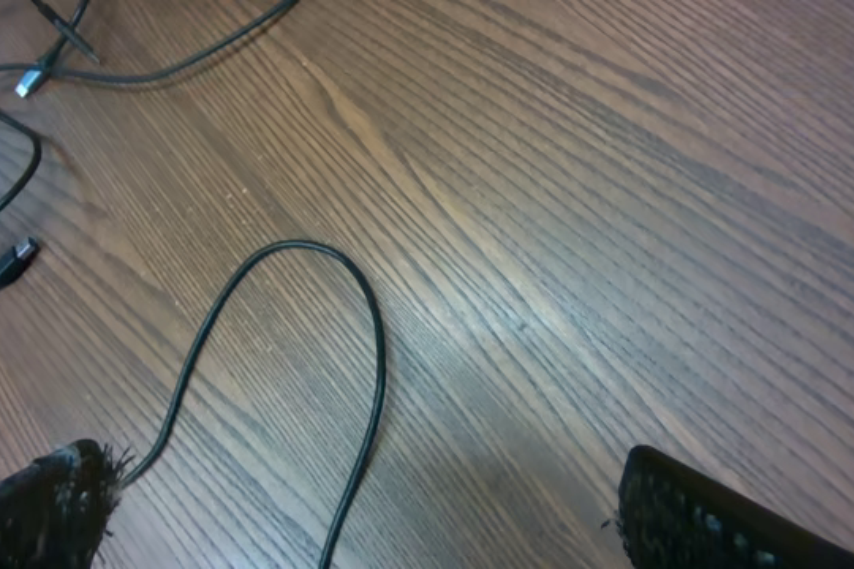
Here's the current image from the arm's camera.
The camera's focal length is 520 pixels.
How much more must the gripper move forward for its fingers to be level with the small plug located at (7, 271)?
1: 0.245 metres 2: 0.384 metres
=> 1
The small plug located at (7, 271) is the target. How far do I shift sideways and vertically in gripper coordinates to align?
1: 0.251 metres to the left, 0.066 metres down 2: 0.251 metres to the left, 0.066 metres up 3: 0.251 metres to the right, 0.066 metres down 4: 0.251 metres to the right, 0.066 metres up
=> 1
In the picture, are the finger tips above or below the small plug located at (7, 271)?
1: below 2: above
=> 1
